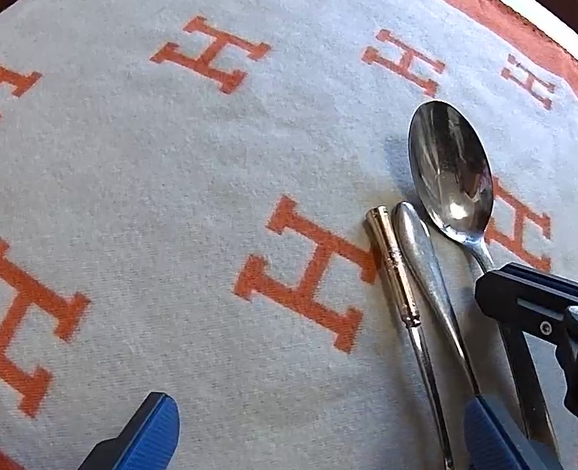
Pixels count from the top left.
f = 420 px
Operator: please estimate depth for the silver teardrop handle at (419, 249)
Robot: 163 mm.
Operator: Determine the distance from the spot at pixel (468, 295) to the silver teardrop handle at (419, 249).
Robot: 29 mm.
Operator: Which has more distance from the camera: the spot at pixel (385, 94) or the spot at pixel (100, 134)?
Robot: The spot at pixel (385, 94).
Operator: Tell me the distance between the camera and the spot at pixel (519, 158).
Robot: 213 mm.
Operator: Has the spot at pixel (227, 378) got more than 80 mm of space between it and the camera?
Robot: Yes.
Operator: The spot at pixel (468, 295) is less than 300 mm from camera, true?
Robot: Yes.
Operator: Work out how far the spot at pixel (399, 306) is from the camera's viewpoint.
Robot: 149 mm.
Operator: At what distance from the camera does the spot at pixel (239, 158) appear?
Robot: 164 mm.
